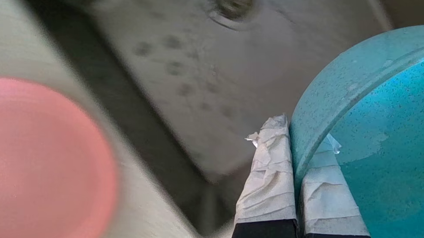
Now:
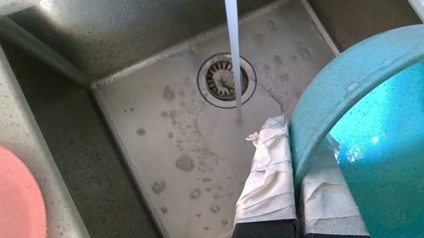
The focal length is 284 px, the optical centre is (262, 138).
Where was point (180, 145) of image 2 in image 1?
[195, 72]
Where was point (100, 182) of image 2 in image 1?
[134, 115]
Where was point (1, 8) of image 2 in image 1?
out of view
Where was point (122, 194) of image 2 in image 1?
[152, 125]
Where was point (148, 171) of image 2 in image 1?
[166, 100]
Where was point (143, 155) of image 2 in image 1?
[159, 84]
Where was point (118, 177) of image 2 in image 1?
[143, 109]
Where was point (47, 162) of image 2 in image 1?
[94, 102]
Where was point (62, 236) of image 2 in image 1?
[127, 169]
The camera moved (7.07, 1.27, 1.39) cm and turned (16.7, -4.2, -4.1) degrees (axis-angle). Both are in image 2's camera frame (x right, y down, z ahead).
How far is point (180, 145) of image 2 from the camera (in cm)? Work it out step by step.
Match in image 1: (195, 72)
Lens distortion: small
With the camera's turn undone = (195, 72) rotated by (-16.7, 4.2, 4.1) degrees = (220, 153)
Parallax in x = 220 − 180 = 40 px
Pixels from centre = 220 − 262 = -42 px
Depth = (focal length × move right − pixels from centre × move ahead) / parallax = (284 × 7.07 − (-42) × 1.39) / 40 = (2007.88 − (-58.38)) / 40 = 2066.26 / 40 = 51.7 cm
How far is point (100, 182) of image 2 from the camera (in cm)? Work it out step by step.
Match in image 1: (134, 115)
Lens distortion: small
With the camera's turn undone = (134, 115) rotated by (-16.7, 4.2, 4.1) degrees = (156, 190)
Parallax in x = 156 − 100 = 56 px
Pixels from centre = 156 − 262 = -106 px
Depth = (focal length × move right − pixels from centre × move ahead) / parallax = (284 × 7.07 − (-106) × 1.39) / 56 = (2007.88 − (-147.34)) / 56 = 2155.22 / 56 = 38.5 cm
